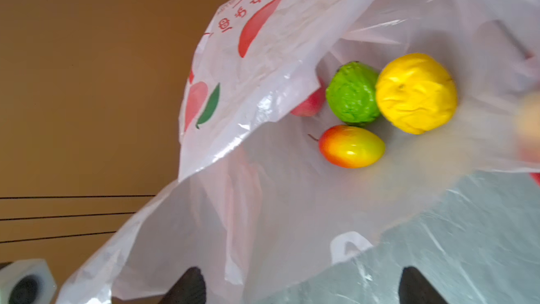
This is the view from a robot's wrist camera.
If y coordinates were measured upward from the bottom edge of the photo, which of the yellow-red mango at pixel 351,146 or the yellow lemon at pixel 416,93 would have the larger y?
The yellow lemon
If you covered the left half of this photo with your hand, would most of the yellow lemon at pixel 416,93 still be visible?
Yes
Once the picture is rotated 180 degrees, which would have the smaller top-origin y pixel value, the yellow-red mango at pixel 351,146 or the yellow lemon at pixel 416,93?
The yellow-red mango
